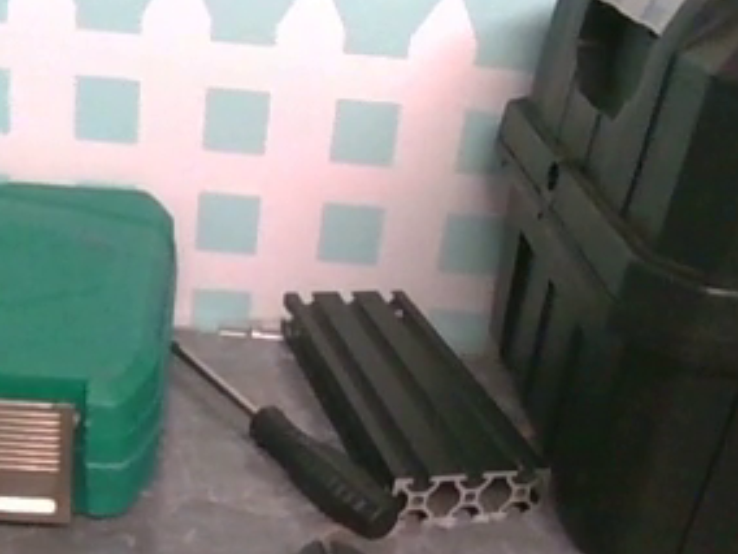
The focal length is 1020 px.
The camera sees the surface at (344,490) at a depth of 34.7 centimeters.
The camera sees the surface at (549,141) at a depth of 40.5 centimeters.
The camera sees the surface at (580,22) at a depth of 40.8 centimeters.
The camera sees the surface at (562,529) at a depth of 36.6 centimeters.
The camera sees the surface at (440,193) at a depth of 50.6 centimeters.
